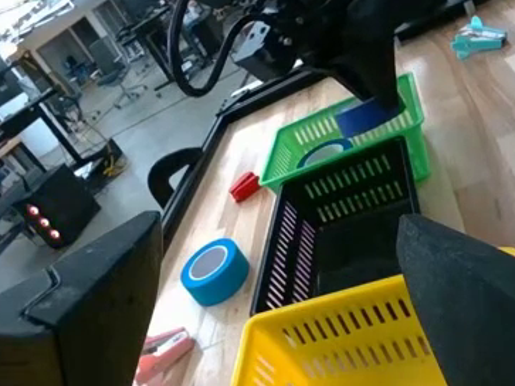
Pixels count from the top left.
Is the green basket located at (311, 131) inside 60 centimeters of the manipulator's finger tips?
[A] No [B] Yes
[B] Yes
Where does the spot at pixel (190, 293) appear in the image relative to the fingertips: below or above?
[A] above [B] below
[B] below
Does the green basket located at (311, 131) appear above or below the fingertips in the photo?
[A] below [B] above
[B] above
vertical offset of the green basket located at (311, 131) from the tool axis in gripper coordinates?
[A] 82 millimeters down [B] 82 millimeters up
[A] 82 millimeters down
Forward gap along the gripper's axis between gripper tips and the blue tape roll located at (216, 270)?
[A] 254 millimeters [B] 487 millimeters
[A] 254 millimeters
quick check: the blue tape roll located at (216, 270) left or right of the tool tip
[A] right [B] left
[B] left
